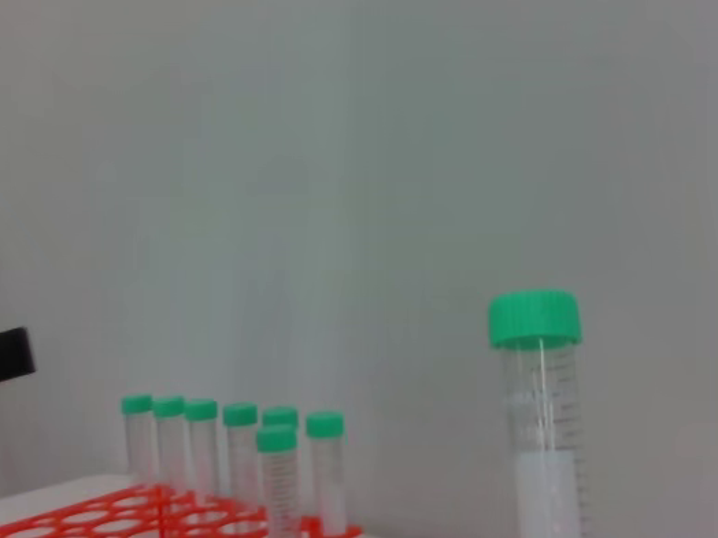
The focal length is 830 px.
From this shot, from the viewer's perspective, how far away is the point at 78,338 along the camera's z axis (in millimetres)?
842

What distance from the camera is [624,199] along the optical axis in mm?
488

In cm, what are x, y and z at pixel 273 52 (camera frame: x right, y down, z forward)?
(-6.8, -17.1, 65.3)

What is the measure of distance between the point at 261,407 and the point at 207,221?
0.166 metres

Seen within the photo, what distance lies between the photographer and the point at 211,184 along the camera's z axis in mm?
709

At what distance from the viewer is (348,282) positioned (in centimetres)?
62.8

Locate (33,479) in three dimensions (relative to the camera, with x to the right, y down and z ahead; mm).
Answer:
(-355, 230, 917)

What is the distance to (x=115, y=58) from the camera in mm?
770

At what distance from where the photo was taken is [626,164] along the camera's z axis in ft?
1.589

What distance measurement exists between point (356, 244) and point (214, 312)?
171 millimetres

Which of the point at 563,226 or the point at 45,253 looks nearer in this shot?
the point at 563,226

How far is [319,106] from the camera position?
2.062 ft

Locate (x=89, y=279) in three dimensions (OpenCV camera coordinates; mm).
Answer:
(-266, 11, 823)

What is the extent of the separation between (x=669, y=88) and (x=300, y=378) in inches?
13.95

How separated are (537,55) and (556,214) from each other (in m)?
0.099

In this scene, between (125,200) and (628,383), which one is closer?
(628,383)

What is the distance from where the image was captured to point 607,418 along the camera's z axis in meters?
0.509

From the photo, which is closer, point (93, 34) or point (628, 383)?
point (628, 383)

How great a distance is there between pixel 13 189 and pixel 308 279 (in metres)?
0.415

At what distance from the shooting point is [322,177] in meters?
0.634

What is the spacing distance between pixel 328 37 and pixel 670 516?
39.7cm
